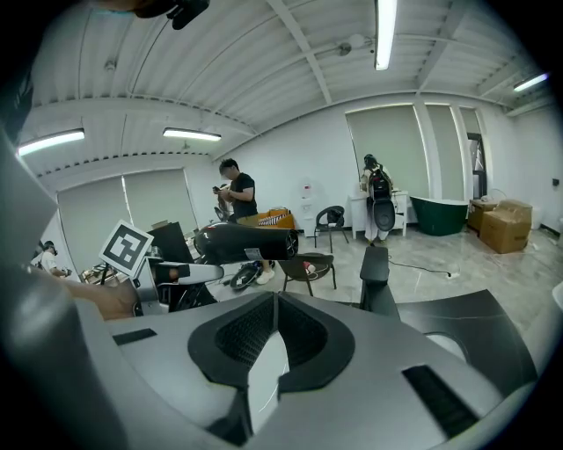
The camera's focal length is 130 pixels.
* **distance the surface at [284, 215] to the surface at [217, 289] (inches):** 78.5
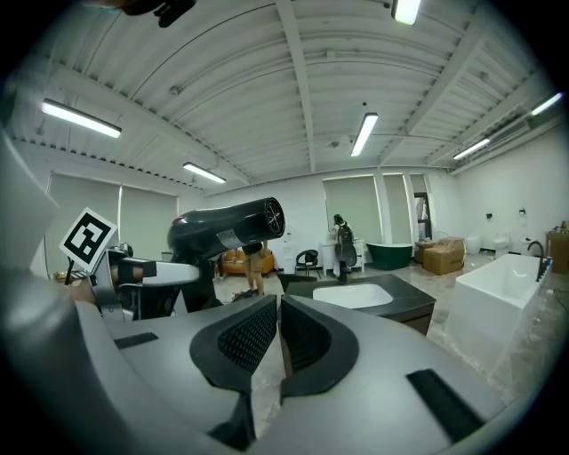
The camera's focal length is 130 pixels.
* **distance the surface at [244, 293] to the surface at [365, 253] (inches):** 117.5
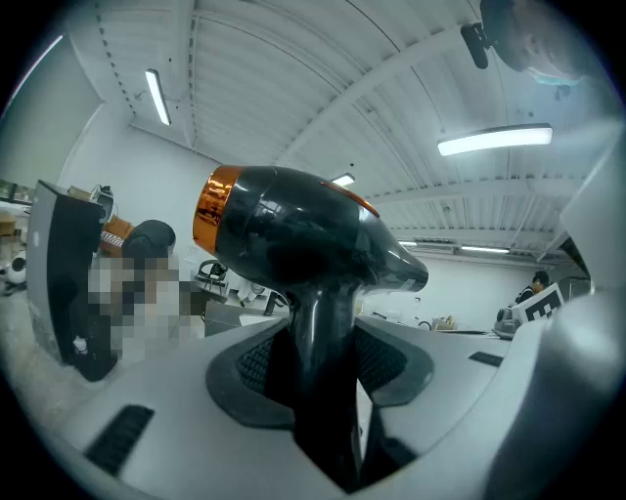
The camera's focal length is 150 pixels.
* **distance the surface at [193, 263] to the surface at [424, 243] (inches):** 225.6
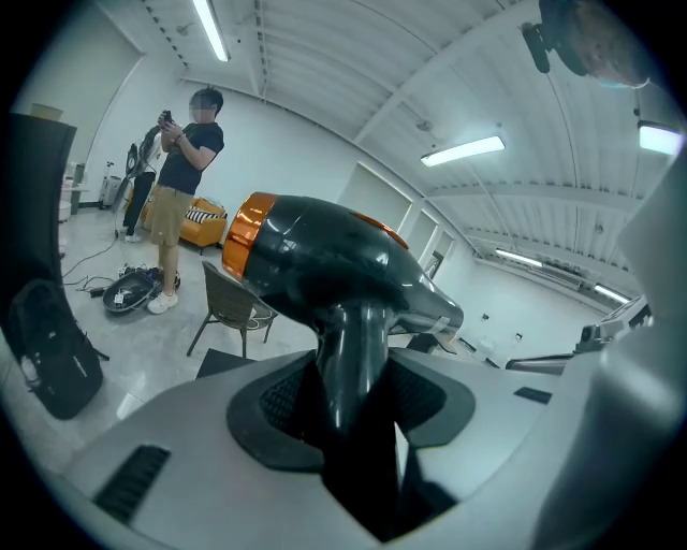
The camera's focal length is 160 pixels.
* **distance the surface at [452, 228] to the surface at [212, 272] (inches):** 190.0
